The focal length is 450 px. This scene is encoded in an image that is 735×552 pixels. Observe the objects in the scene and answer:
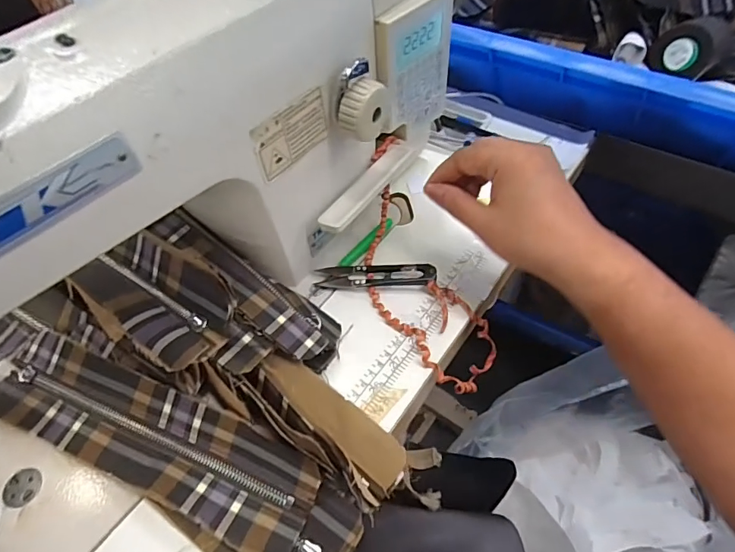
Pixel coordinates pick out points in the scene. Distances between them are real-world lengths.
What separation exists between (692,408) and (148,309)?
0.35 m

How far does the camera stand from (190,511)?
0.28m

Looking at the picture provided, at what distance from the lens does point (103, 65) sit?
0.678 feet

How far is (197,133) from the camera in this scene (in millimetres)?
242

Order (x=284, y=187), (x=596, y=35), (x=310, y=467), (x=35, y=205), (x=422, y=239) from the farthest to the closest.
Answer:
(x=596, y=35)
(x=422, y=239)
(x=284, y=187)
(x=310, y=467)
(x=35, y=205)

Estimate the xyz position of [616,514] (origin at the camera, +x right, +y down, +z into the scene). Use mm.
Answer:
(419, 401, 765)

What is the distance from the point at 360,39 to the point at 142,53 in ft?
0.49

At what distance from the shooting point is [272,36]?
25.4cm

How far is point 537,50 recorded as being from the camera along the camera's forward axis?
17.82 inches

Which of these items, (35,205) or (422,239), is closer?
(35,205)

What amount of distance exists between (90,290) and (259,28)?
0.21 m

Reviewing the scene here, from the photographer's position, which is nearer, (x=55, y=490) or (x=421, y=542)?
(x=55, y=490)

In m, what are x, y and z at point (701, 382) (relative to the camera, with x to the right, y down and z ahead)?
(0.191, 0.061, 0.260)

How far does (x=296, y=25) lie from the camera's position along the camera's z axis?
265mm

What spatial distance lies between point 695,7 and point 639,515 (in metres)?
0.74

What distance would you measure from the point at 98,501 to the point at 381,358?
210 mm

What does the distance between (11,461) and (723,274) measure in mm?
927

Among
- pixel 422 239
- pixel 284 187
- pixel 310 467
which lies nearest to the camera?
pixel 310 467

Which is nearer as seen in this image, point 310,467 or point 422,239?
point 310,467

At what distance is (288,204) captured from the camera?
332 mm

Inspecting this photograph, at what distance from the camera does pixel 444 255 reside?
15.95 inches

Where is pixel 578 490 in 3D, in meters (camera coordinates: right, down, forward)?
(0.370, 0.376, 0.795)

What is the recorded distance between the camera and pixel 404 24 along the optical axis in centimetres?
32.5
